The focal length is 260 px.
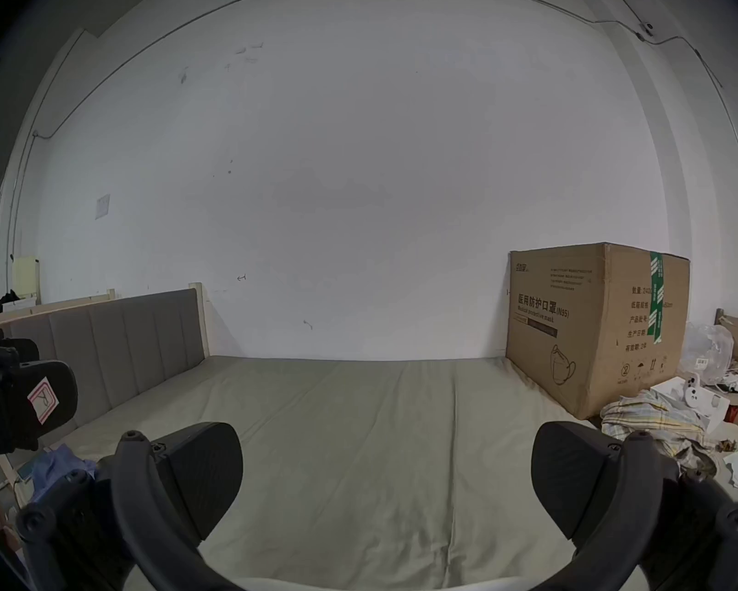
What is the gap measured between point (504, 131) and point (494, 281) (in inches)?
29.59

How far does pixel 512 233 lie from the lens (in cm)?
105.4

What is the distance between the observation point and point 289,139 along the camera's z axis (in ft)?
3.536

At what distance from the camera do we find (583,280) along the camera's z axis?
565 mm

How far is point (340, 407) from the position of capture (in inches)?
28.46

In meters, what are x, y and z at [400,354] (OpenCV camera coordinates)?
(0.139, 0.264, 1.146)

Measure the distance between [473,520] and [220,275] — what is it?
1335 mm

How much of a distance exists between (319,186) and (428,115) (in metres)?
0.617

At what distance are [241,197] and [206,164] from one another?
0.338 meters

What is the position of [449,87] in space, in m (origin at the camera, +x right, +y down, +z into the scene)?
(0.379, -1.040, 0.992)

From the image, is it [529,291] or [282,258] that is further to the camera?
[282,258]

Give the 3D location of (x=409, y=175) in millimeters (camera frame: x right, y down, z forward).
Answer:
(172, -528, 1064)

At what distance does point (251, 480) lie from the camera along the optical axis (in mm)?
401

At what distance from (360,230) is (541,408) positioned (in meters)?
0.960

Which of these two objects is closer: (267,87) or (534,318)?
(534,318)

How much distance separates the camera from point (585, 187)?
978mm

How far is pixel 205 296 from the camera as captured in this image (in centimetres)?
117.6

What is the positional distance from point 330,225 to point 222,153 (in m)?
0.739

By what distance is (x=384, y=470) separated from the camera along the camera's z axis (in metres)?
0.452

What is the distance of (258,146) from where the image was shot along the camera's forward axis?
42.82 inches

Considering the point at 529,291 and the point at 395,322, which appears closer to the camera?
the point at 529,291
